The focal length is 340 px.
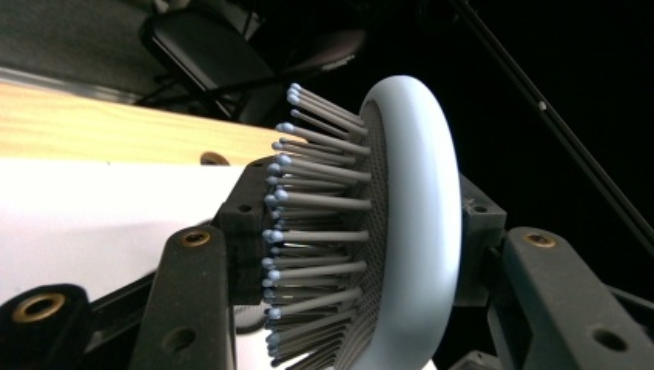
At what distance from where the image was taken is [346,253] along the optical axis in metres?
0.089

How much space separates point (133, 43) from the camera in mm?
1358

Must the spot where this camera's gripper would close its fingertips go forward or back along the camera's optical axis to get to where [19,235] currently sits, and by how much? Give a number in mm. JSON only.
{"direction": "forward", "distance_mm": 138}

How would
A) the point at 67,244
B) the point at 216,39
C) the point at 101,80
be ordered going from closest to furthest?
the point at 67,244
the point at 216,39
the point at 101,80

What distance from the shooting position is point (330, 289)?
0.286 ft

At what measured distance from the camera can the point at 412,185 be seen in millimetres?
70

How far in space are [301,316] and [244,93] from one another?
0.862m

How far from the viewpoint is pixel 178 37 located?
0.894 meters

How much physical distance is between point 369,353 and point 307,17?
144.1 cm

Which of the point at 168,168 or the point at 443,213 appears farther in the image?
the point at 168,168

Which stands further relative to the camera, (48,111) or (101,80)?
(101,80)

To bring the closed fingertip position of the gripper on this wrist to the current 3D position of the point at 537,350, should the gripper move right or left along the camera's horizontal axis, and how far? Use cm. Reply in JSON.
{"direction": "right", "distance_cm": 2.7}

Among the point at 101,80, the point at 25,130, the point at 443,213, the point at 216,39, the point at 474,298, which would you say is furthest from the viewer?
the point at 101,80

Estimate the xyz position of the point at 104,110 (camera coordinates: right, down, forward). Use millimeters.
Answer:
(-256, -86, 382)

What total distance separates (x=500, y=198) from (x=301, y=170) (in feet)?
3.491

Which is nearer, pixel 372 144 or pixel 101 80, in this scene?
pixel 372 144

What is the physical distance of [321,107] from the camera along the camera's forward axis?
0.095 m

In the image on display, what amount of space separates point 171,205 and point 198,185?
0.153 ft

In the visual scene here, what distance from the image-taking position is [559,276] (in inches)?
2.49

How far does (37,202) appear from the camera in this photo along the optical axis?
0.269 m

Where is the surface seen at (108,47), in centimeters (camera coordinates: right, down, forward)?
(-82.5, -52.3, 125.6)

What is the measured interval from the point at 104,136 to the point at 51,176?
9.0 centimetres

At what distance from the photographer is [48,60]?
1.053 m

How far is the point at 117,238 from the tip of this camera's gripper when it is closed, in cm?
27.6

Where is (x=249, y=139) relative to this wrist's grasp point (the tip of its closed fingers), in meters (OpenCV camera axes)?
(-0.137, -0.077, 0.441)

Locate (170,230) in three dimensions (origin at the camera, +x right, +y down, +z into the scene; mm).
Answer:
(-159, 47, 340)

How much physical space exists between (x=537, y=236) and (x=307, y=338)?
0.199 feet
